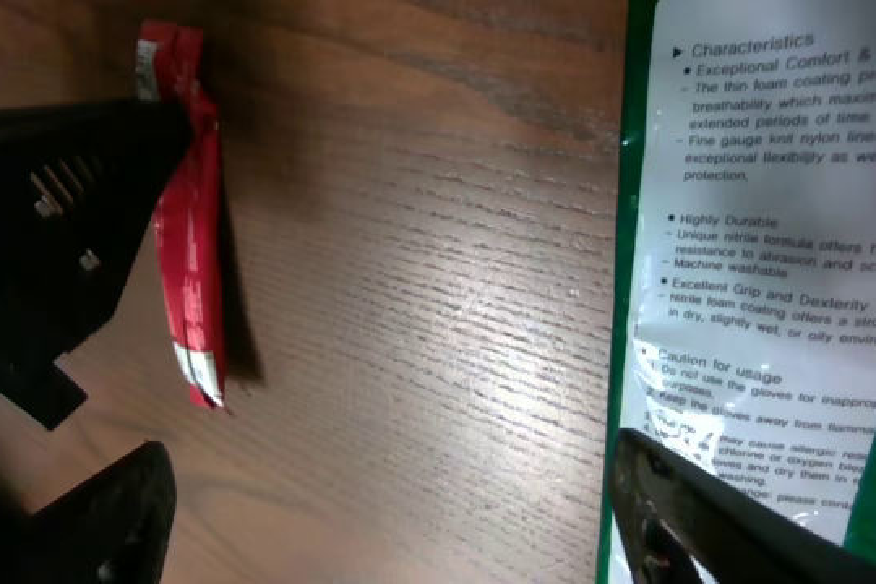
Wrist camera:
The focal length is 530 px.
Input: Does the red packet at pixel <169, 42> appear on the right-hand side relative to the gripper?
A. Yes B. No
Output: B.
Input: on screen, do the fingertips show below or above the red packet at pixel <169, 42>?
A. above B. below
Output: B.
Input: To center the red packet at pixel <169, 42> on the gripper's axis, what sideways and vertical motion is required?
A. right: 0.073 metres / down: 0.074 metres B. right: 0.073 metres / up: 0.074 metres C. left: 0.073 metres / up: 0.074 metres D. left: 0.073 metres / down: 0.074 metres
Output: C.
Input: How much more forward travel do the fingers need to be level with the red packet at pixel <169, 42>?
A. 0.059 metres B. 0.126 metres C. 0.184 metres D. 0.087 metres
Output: B.
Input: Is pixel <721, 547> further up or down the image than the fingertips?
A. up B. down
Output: B.
